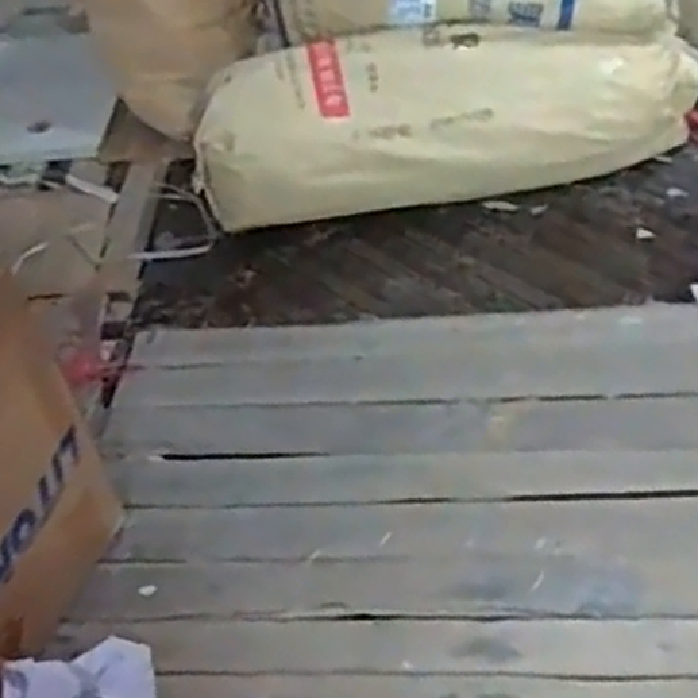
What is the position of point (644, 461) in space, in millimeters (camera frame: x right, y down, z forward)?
(405, 154, 1447)

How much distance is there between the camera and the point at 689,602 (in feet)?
4.113

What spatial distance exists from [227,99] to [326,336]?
0.490 meters

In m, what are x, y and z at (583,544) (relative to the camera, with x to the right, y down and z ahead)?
(0.297, 0.247, 1.332)

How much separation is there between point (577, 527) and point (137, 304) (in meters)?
0.903

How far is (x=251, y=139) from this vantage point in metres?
1.824

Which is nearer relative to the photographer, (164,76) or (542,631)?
(542,631)

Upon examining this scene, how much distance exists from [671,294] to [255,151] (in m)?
0.741

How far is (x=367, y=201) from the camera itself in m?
1.865

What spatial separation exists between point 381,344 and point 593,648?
60.3 centimetres

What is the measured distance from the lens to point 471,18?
71.24 inches

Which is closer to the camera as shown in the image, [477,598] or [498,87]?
[477,598]

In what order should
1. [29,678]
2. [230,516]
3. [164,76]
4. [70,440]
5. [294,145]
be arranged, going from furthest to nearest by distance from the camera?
[164,76] > [294,145] > [230,516] > [70,440] > [29,678]

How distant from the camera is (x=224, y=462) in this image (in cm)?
151.0

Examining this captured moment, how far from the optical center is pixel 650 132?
6.193 ft

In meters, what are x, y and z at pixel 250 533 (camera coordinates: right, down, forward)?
(-0.132, 0.248, 1.408)

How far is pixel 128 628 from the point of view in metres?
1.339

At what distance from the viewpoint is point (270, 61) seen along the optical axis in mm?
1912

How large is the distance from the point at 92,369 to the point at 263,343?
293 millimetres

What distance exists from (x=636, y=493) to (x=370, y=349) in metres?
0.465

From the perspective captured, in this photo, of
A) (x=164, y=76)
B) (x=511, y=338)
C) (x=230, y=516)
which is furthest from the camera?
(x=164, y=76)

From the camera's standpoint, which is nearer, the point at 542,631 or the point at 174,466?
the point at 542,631

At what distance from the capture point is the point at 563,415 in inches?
59.98
